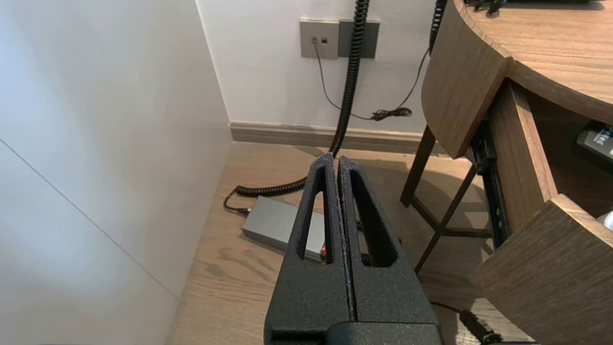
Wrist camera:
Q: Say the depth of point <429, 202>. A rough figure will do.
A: 89cm.
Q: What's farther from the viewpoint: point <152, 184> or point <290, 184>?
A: Point <290, 184>.
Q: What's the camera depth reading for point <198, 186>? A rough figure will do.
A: 82cm.
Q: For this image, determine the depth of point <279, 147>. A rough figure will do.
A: 103cm.
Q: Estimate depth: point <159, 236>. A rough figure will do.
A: 65cm.
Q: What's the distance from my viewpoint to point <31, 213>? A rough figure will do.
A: 37cm.
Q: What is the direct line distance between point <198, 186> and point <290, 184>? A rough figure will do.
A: 25cm.
